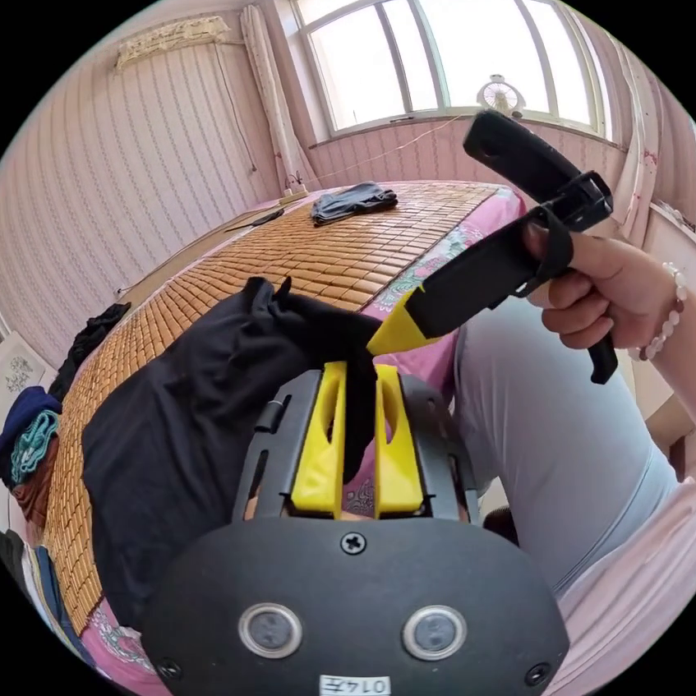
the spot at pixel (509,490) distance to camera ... 0.220 m
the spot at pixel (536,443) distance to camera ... 0.184 m
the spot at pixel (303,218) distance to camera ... 0.834 m
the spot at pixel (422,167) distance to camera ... 1.379 m
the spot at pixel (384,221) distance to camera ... 0.548 m
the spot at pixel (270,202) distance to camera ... 1.687 m
